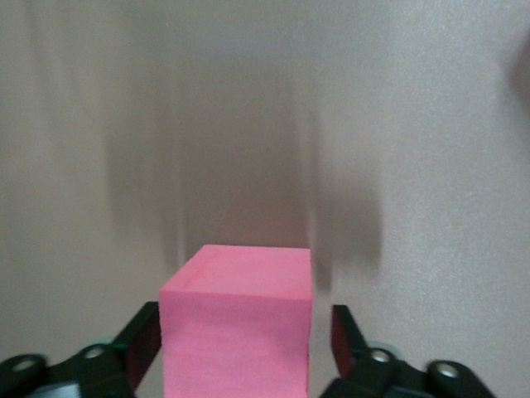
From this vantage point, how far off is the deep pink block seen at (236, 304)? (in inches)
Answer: It's about 4.6 in away.
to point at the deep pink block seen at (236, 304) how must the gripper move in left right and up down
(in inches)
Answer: Move 0.0 in to the left and 1.2 in up.
